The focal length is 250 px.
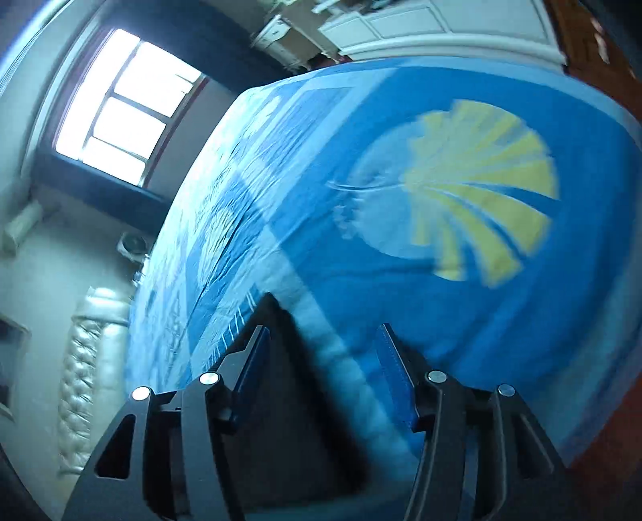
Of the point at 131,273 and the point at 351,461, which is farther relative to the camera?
the point at 131,273

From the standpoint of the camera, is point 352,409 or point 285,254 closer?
point 352,409

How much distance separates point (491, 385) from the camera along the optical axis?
0.234 ft

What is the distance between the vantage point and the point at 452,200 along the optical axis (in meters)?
0.106

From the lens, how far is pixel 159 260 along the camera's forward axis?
0.893 meters

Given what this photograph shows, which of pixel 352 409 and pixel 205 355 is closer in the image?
pixel 352 409

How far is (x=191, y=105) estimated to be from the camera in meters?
2.122

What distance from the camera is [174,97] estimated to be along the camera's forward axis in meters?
2.129

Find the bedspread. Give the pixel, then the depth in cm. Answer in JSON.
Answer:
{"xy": [401, 301], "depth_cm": 11.0}

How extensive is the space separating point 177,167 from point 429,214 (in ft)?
10.656

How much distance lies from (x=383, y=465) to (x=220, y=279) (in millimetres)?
246

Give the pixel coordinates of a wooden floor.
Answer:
(602, 460)

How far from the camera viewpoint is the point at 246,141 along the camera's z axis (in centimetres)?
43.7

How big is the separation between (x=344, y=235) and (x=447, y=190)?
67 mm

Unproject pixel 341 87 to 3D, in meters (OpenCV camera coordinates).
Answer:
(0.019, -0.218, 0.235)

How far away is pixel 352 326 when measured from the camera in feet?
0.413

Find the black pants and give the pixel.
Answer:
[280, 384]

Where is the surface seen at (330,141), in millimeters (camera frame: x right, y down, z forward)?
(5, -116, 202)

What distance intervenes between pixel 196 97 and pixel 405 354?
327.1cm

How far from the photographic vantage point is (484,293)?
8.5 centimetres
